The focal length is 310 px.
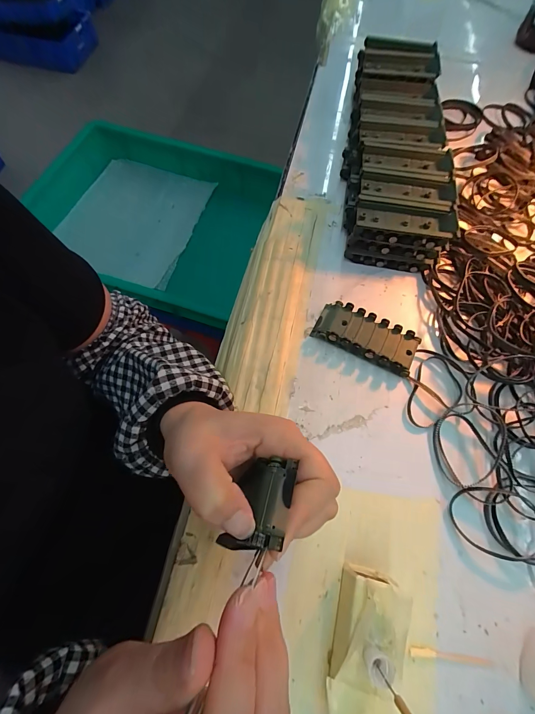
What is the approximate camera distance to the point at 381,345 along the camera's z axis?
0.291m

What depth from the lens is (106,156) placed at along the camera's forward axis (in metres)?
0.693

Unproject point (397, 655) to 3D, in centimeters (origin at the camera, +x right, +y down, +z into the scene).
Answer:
(8.0, 18.2, 18.7)

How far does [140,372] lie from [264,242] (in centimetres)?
20.5

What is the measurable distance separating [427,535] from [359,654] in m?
0.098

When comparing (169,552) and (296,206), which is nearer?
(169,552)

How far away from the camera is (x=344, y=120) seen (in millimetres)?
448

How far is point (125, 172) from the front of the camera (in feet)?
2.219

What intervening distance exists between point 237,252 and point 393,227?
39.3 cm

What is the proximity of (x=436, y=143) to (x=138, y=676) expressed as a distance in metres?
0.495

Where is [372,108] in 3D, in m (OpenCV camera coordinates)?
(0.130, -0.308, 0.382)

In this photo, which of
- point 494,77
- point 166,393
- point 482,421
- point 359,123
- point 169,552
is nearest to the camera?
point 166,393

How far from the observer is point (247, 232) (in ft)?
2.113

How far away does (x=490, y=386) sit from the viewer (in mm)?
293

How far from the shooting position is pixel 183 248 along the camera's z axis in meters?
0.627

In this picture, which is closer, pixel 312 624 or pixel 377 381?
pixel 312 624

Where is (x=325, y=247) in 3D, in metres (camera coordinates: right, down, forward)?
(0.067, -0.126, 0.354)

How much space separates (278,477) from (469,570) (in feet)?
0.634

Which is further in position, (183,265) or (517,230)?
(183,265)

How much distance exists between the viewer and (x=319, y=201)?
0.380m

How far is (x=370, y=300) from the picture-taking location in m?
0.327

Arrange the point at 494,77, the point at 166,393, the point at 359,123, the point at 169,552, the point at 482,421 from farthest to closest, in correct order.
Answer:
the point at 494,77, the point at 359,123, the point at 482,421, the point at 169,552, the point at 166,393

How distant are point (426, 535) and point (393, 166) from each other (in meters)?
0.370
